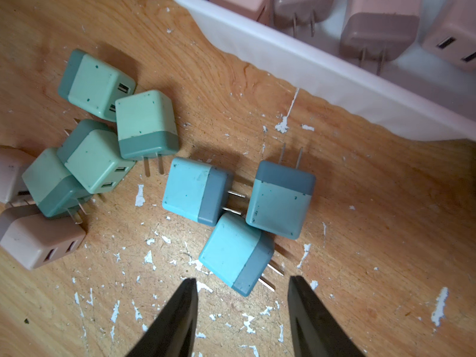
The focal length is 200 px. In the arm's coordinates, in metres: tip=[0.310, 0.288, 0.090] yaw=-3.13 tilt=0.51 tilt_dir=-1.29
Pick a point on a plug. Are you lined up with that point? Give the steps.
Plug: at (95, 83)
Spot straight below the gripper: (253, 250)
Gap right in the image ≈ -0.130 m
Gap up in the image ≈ 0.120 m
Image right, in the arm's axes = (cos(yaw), sin(yaw)) = (cos(-3.13), sin(-3.13)) = (-1.000, -0.012)
Image up, in the arm's axes = (-sin(yaw), cos(yaw)) = (0.012, -1.000)
Move = gap right * image right + gap up * image up = -0.130 * (-1.000, -0.012) + 0.120 * (0.012, -1.000) = (0.131, -0.118) m
Goal = tip + move = (0.310, 0.288) + (0.131, -0.118) = (0.441, 0.170) m
Length of the move = sqrt(0.131^2 + (-0.118)^2) = 0.176 m
Lined up (within 0.02 m)? 0.176 >= 0.02, so no
